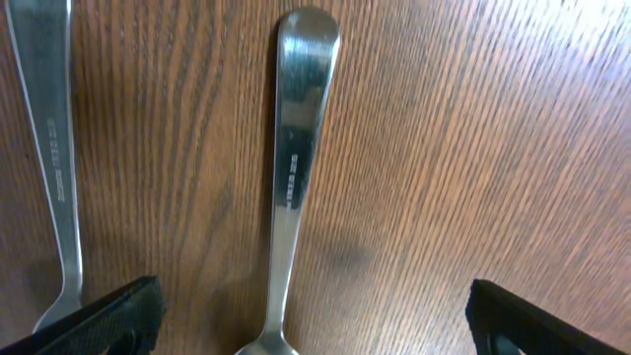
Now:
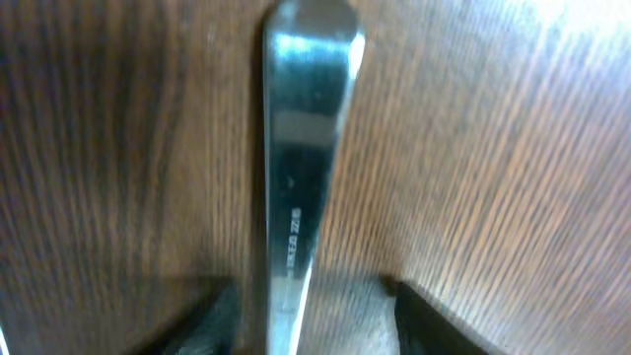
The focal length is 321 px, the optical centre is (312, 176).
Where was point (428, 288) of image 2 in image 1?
[392, 228]
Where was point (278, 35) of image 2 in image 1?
[286, 36]
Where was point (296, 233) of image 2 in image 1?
[294, 173]
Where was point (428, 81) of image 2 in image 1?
[386, 69]
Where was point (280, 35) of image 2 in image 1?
[287, 36]
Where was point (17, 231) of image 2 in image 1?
[99, 169]
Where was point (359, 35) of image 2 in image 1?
[338, 36]
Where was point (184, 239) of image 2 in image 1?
[214, 179]
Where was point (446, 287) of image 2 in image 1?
[406, 229]
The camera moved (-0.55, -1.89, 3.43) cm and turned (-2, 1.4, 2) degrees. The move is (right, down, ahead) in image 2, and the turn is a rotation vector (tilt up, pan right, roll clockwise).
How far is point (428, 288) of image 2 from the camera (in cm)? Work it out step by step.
Same point in image 1: (392, 228)
Lens distortion: small
Without the rotation = (392, 228) rotated by (2, -1.4, -2) degrees = (385, 214)
Shift in y = 214 - 288 = -74 px
Pixels from centre = 214 - 176 = 38 px
Depth = (focal length · move down - pixels from centre · move ahead) / shift = (321 · (-1.89) - 38 · 3.43) / (-74) = (-606.69 - 130.34) / (-74) = -737.03 / (-74) = 10.0 cm
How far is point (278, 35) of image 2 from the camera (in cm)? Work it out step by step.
Same point in image 1: (286, 36)
Lens distortion: small
Without the rotation = (286, 36) rotated by (2, -1.4, -2) degrees = (272, 23)
Shift in y = 23 - 35 = -12 px
Pixels from centre = 23 - 176 = -153 px
Depth = (focal length · move down - pixels from centre · move ahead) / shift = (321 · (-1.89) - (-153) · 3.43) / (-12) = (-606.69 - (-524.79)) / (-12) = -81.9 / (-12) = 6.8 cm
